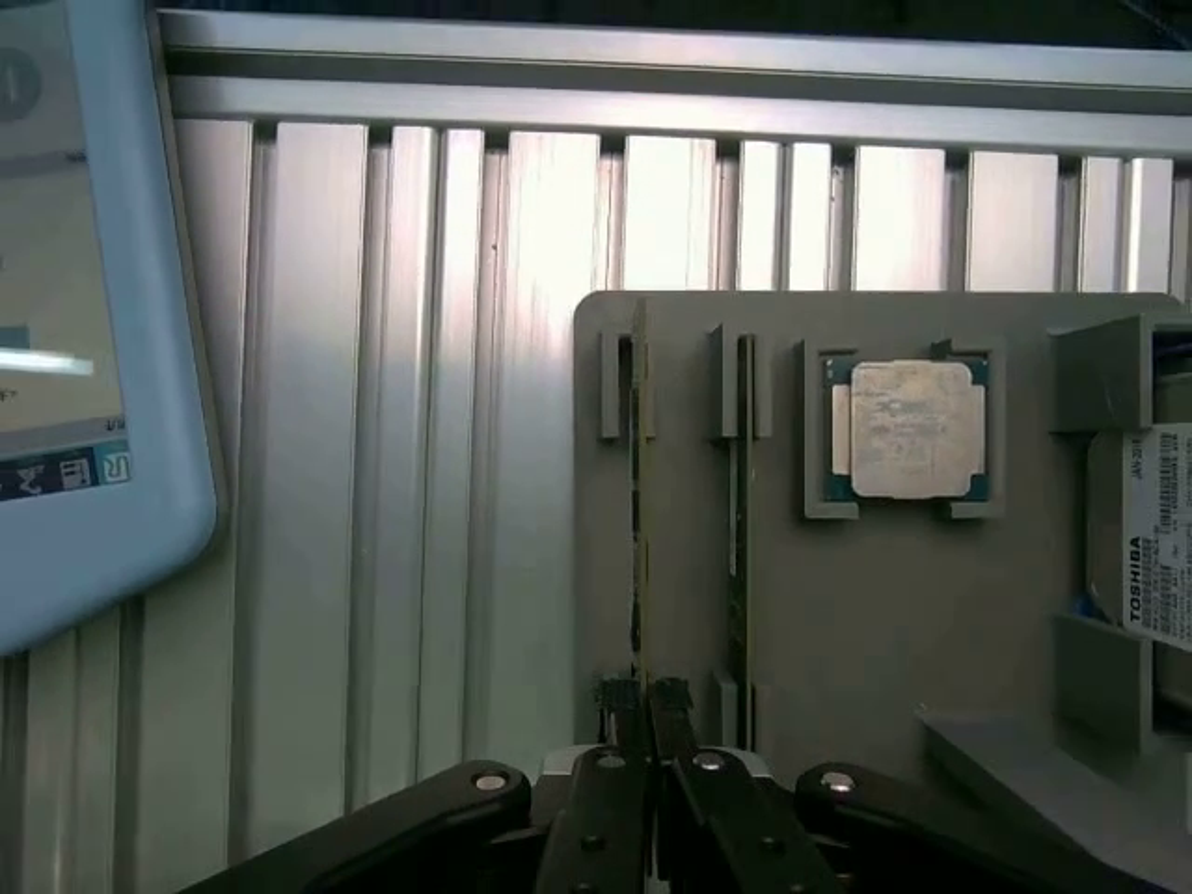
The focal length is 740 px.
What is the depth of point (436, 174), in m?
0.253
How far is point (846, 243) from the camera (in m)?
0.253
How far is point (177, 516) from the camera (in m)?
0.215
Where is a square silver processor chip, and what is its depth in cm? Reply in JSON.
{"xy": [913, 419], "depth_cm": 23.0}
